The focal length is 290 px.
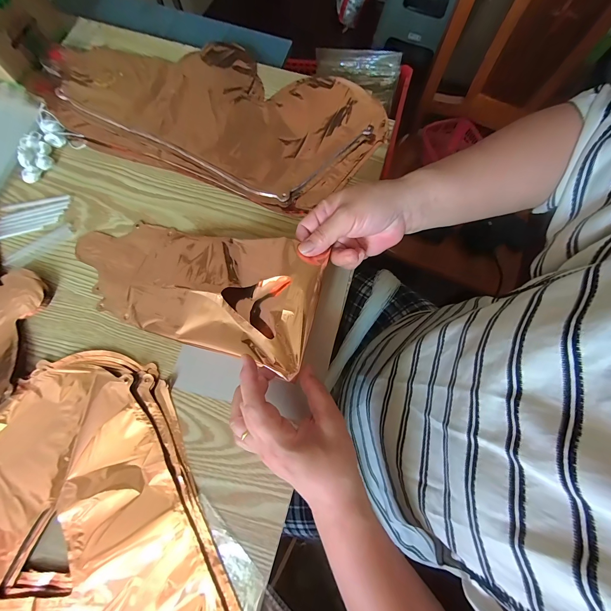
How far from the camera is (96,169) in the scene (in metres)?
0.379

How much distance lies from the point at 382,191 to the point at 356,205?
0.026 metres

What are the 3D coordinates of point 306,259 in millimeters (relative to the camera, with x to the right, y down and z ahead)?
(1, -46, 284)

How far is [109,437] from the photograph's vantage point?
0.288 m

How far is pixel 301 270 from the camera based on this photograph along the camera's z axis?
278 mm

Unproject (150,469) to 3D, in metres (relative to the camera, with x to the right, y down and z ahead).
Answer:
(-0.154, 0.162, 0.283)

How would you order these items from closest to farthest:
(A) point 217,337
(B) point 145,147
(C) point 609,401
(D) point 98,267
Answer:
(C) point 609,401, (A) point 217,337, (D) point 98,267, (B) point 145,147

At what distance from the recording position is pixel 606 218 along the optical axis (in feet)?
0.726

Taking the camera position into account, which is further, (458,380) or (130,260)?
(130,260)

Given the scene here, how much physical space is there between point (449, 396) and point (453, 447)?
0.144 feet

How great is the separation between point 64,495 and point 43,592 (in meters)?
0.078

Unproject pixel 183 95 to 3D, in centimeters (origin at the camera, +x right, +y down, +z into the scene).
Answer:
(-16.8, -29.0, 39.6)

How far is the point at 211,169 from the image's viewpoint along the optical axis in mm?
377

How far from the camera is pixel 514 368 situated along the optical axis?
207mm

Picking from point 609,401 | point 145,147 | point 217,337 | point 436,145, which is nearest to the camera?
point 609,401

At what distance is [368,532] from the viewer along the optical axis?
221 millimetres

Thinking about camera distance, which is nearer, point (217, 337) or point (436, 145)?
point (217, 337)

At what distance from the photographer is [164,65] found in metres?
0.412

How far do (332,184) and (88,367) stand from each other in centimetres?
35.6

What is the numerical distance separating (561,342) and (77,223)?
1.639 ft

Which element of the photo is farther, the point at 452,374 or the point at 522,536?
the point at 452,374

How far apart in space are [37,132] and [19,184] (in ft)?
0.241

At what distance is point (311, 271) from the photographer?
27.9cm
